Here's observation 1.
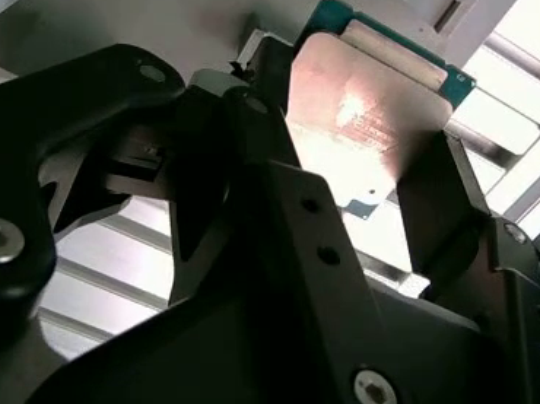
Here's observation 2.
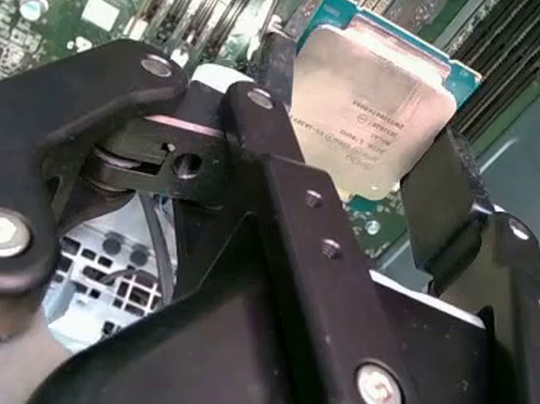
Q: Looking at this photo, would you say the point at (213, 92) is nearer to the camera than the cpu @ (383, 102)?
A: yes
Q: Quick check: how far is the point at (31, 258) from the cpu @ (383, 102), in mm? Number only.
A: 99
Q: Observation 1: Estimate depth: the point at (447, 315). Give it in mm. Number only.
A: 91
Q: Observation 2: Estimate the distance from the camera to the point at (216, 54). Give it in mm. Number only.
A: 255
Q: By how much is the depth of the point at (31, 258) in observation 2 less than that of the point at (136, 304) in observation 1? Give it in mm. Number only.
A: 244
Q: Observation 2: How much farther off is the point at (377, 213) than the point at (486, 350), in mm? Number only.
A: 219
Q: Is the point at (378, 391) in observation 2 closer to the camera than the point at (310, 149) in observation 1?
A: yes
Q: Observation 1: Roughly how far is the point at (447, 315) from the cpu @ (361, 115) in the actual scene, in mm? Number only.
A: 64
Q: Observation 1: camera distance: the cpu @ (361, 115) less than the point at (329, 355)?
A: no
